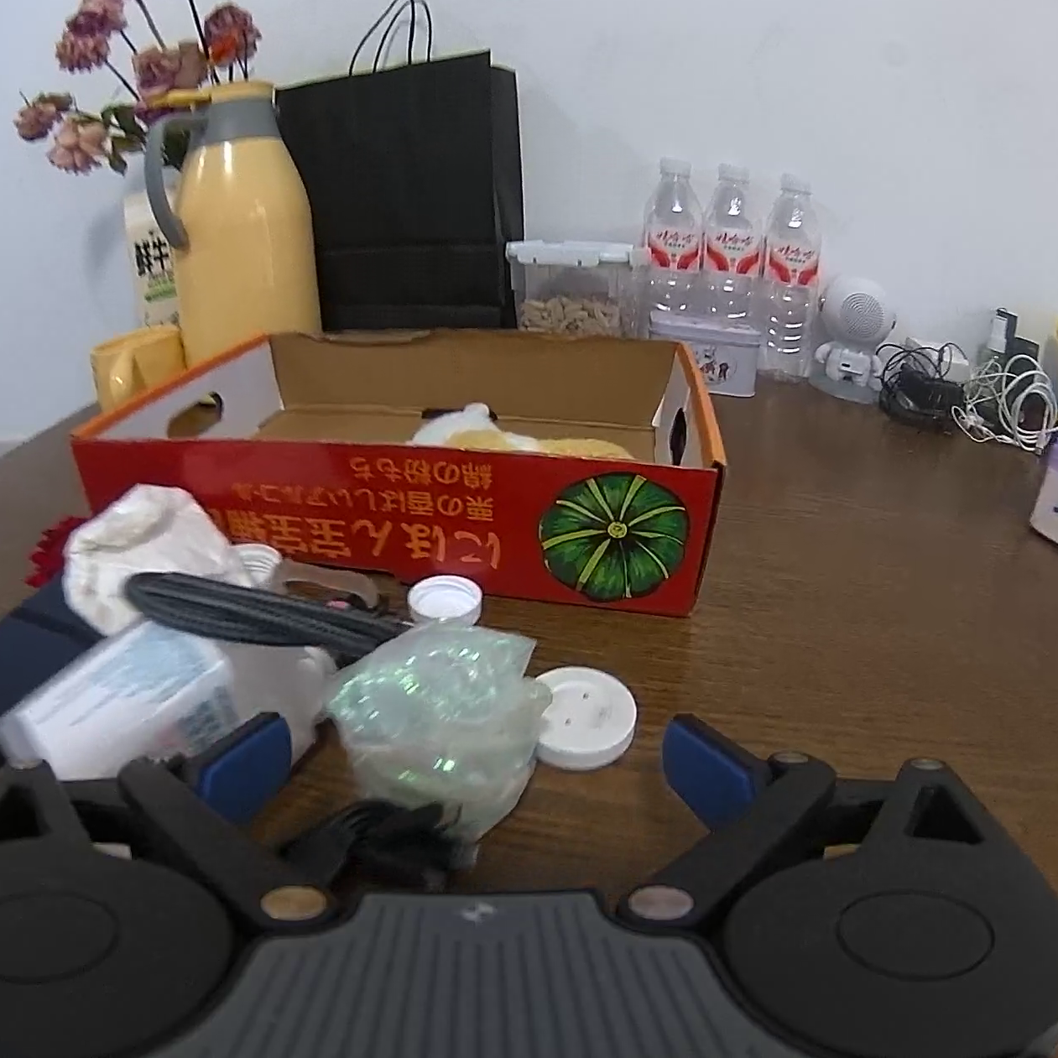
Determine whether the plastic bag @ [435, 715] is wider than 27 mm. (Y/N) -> Y
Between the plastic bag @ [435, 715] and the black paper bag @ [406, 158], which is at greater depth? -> the black paper bag
